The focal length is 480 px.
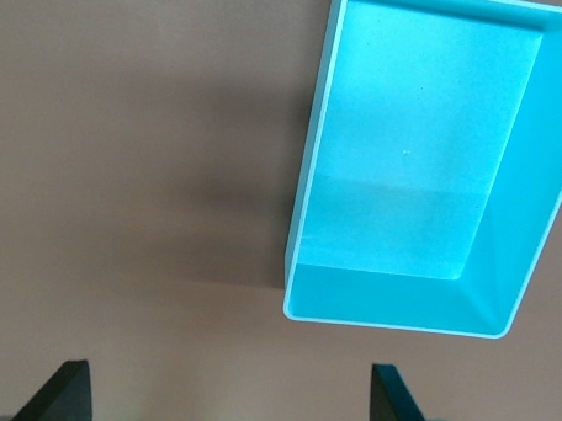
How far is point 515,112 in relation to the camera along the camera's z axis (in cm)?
51.7

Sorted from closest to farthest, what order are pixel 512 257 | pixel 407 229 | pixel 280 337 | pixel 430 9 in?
pixel 430 9
pixel 512 257
pixel 407 229
pixel 280 337

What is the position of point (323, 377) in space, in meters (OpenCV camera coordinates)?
(0.056, 0.223, 0.642)

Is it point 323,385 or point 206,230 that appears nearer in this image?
point 206,230

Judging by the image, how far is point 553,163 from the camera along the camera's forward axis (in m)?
0.46

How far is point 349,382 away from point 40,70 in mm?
532

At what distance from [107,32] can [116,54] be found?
0.02 metres

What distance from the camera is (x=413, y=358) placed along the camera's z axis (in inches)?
25.21

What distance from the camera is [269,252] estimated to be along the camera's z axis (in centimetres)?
56.2

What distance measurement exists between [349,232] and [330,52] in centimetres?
22.9

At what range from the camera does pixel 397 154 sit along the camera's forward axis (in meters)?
0.53

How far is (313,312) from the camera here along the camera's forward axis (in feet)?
1.61

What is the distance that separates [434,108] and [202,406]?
18.99 inches

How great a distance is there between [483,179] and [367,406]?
0.35 meters

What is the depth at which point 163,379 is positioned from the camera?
625mm

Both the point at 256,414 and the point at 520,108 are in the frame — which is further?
the point at 256,414

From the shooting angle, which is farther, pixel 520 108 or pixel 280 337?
pixel 280 337

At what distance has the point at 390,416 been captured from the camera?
0.12 meters

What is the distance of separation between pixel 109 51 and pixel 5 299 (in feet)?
1.07

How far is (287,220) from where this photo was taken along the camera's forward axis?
0.55 meters

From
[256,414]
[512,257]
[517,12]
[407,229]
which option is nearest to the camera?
[517,12]

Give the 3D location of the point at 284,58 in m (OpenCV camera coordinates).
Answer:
(0.003, -0.153, 0.476)

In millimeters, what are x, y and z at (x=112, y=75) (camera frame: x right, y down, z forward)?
(-169, -135, 469)
